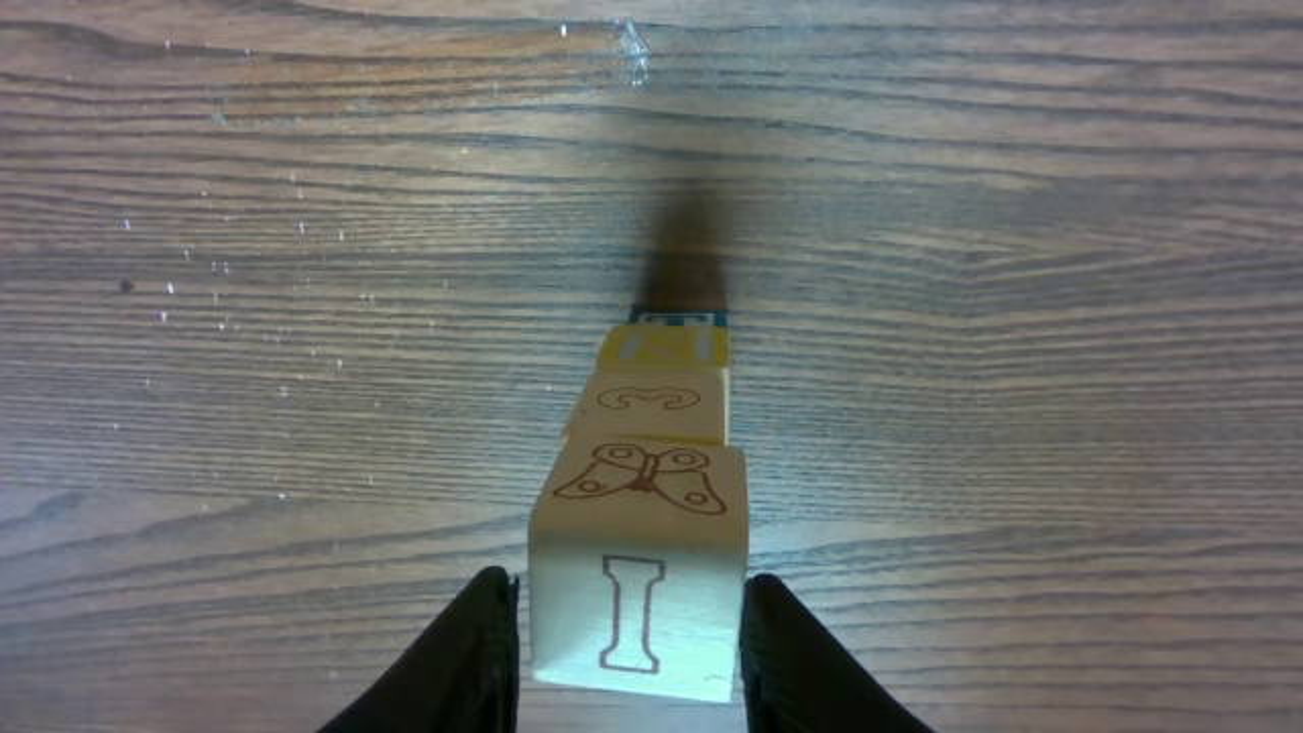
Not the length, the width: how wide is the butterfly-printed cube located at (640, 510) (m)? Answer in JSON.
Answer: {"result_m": 0.029}
